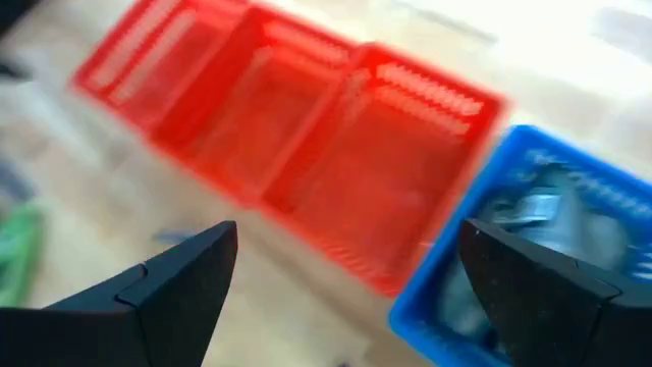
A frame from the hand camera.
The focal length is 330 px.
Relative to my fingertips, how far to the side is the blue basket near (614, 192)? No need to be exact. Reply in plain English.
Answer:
My estimate is 7 in right.
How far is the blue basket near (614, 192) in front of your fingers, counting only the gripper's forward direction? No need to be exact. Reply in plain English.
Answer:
Approx. 4 in.
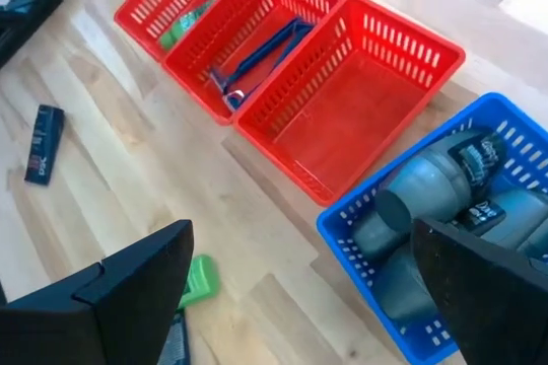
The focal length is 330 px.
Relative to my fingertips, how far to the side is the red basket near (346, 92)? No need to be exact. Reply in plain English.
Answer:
My estimate is 2 in right.
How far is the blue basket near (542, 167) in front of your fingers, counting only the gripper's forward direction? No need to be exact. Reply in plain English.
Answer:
Approx. 4 in.
